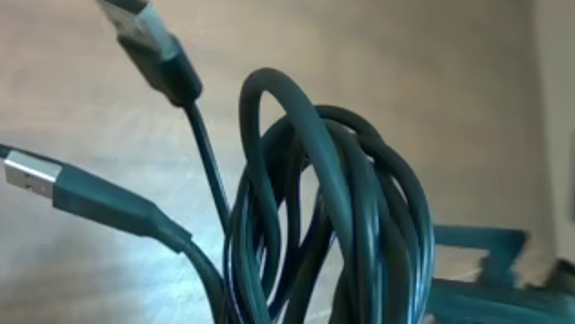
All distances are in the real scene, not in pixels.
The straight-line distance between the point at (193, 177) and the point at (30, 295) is 11.2 cm.
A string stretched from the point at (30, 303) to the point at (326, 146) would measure 21.8 cm.
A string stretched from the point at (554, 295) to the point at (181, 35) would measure 26.6 cm.
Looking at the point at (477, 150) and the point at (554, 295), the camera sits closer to the point at (554, 295).
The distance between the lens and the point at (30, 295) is 27.4 cm.
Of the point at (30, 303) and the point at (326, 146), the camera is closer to the point at (326, 146).
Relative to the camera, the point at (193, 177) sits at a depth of 35.4 cm.
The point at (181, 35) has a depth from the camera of 36.4 cm.
